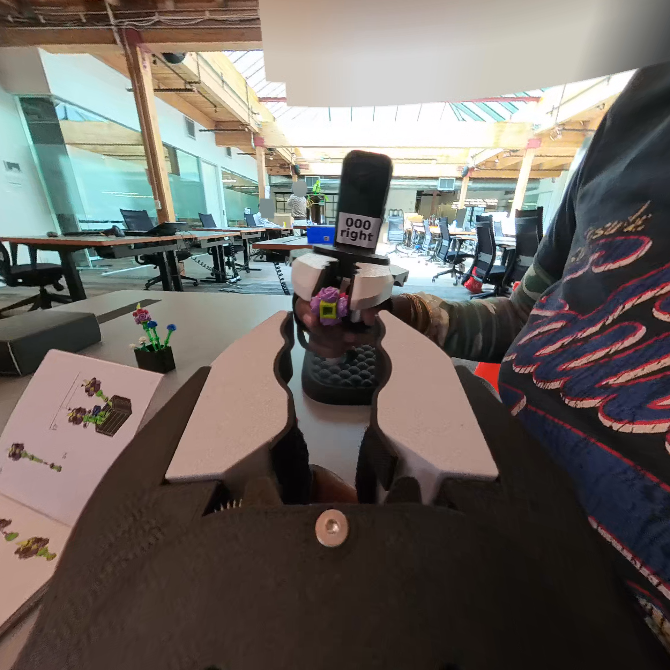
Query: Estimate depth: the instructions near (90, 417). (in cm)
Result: 19.5 cm
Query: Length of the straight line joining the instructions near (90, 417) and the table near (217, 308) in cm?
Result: 47.7 cm
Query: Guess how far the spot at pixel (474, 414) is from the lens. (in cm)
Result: 7.5 cm
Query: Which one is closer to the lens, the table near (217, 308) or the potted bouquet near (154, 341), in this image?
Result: the potted bouquet
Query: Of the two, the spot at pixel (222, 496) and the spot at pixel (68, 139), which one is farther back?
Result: the spot at pixel (68, 139)
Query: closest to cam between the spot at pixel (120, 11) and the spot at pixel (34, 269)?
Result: the spot at pixel (34, 269)
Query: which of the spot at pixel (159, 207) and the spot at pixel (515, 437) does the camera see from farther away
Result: the spot at pixel (159, 207)
